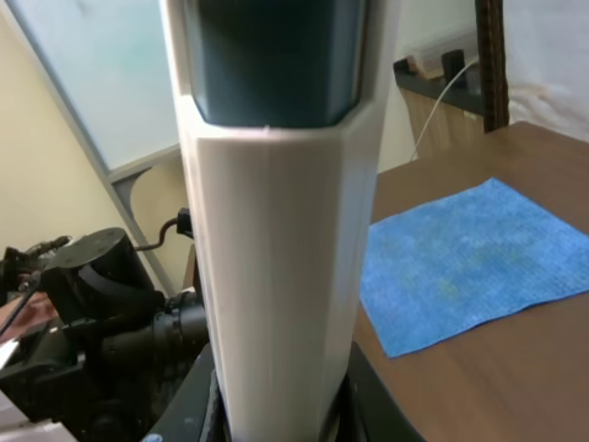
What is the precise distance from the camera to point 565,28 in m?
0.695

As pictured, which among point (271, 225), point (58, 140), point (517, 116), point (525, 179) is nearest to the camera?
point (271, 225)

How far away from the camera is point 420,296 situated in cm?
54.2

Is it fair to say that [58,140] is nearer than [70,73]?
No

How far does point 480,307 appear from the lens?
49.1cm

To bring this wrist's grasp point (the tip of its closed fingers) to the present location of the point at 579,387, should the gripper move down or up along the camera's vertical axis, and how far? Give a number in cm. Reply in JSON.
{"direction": "down", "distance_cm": 12.4}

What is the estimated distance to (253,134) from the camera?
0.159ft

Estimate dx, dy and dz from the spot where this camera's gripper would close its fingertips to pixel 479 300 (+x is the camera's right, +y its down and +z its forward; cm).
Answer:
(23.0, 6.6, 40.2)

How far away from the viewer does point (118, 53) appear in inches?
55.41

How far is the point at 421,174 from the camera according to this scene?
32.90 inches

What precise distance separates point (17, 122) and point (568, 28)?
65.89 inches

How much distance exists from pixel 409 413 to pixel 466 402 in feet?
0.188

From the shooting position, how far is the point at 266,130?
0.048 meters

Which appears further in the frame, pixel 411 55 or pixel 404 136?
pixel 404 136

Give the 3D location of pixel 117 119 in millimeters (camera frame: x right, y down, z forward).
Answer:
(-669, -382, 1489)

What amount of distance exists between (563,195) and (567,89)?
0.238 meters

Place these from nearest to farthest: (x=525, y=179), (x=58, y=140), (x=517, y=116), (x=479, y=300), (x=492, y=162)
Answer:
(x=479, y=300), (x=525, y=179), (x=492, y=162), (x=517, y=116), (x=58, y=140)

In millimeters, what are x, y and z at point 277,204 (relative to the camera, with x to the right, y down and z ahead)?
(-2, -2, 52)

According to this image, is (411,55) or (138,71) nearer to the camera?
(138,71)

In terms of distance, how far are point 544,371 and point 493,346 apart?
52 millimetres

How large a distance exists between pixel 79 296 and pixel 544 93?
0.874 metres

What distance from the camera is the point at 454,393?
41.4cm

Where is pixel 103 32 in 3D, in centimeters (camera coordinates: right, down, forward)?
(-66.5, -65.7, 137.2)

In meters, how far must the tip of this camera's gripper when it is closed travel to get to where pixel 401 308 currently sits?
0.469

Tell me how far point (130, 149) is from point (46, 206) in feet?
1.404

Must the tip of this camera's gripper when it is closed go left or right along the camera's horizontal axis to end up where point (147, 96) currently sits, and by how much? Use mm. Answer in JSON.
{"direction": "left", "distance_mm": 546}

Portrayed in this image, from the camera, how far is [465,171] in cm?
78.8
